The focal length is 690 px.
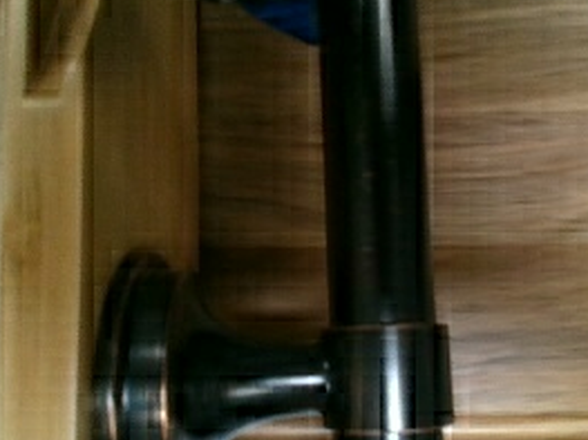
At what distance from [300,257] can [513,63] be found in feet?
0.294

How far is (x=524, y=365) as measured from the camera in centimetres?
19.6

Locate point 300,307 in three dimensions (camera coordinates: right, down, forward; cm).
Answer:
(0.2, 2.6, 20.5)

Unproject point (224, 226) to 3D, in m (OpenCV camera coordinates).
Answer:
(-0.021, 0.002, 0.211)

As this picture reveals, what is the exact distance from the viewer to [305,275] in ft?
0.678

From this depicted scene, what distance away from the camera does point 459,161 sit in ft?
0.679

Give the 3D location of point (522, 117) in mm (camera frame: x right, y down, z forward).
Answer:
(70, -32, 208)

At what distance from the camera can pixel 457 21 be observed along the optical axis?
214mm

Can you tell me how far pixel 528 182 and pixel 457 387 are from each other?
65mm

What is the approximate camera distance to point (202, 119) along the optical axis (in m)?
0.217

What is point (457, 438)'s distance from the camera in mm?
195

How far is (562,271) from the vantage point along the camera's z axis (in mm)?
199

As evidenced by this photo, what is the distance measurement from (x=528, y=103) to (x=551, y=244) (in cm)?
4.4

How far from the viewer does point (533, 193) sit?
0.668ft

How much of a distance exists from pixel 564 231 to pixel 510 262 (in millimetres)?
19

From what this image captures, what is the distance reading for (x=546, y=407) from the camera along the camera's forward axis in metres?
0.194

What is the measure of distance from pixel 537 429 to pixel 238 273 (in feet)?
0.324

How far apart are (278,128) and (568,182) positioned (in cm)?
9.1
